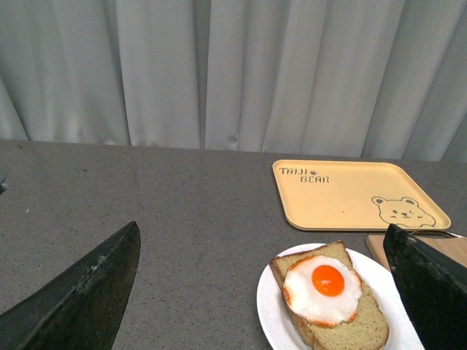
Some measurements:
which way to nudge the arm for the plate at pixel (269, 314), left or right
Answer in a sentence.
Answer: The side of the gripper that the plate at pixel (269, 314) is on is the right.
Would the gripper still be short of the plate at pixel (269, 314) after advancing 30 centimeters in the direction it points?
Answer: no
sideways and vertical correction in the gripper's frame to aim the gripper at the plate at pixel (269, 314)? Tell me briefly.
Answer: It's 3.5 centimeters to the right and 24.2 centimeters down.
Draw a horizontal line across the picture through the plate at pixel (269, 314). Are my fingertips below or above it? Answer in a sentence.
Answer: In the picture, the fingertips are above the plate at pixel (269, 314).
